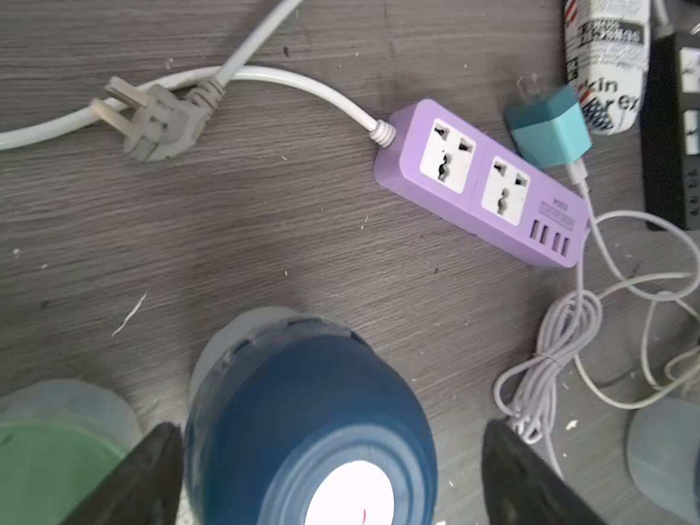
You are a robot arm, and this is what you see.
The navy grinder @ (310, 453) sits 11 cm from the camera.
